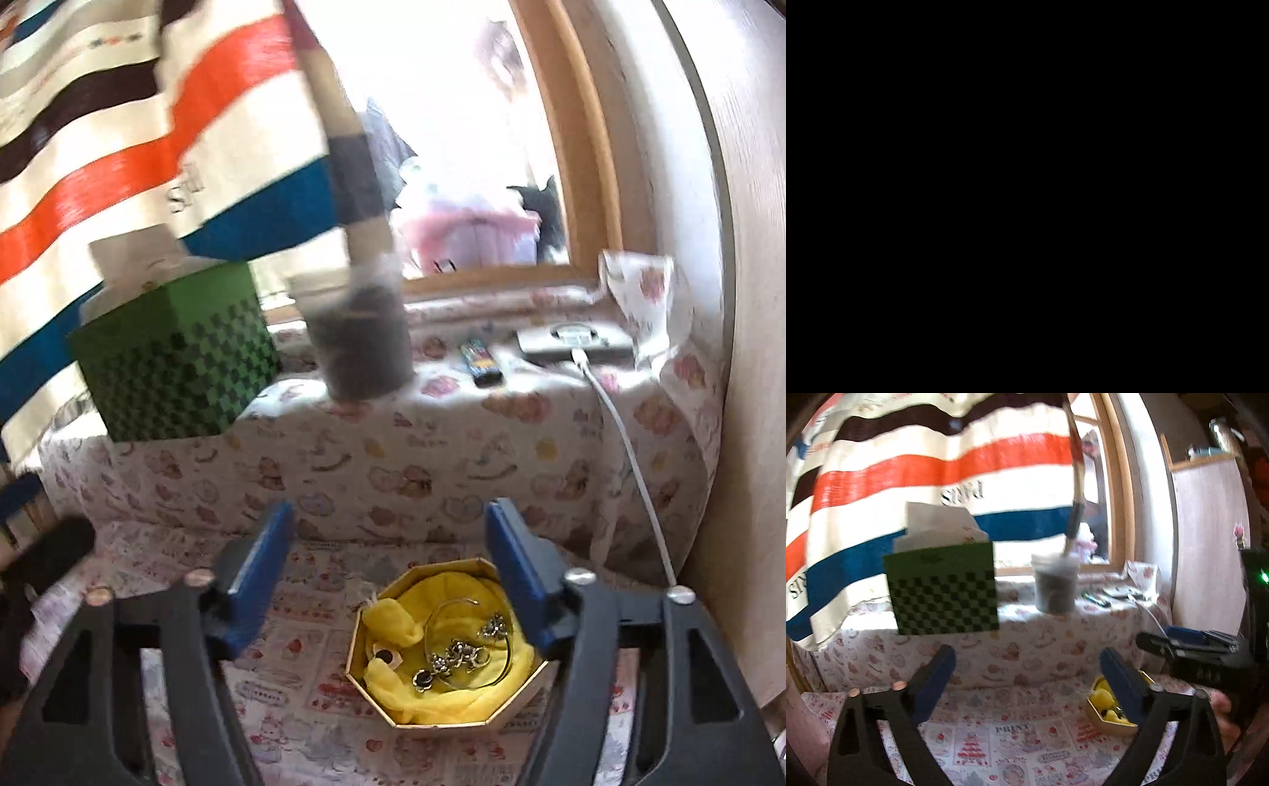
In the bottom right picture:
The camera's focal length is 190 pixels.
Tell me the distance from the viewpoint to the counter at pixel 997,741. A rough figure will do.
21 centimeters
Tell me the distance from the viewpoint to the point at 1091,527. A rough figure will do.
52 centimeters
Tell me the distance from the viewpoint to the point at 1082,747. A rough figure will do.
19 centimeters
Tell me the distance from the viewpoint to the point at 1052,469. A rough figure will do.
25 centimeters
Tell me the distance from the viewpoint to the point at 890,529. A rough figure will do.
23 centimeters
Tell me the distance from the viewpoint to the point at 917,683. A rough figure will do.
7 centimeters
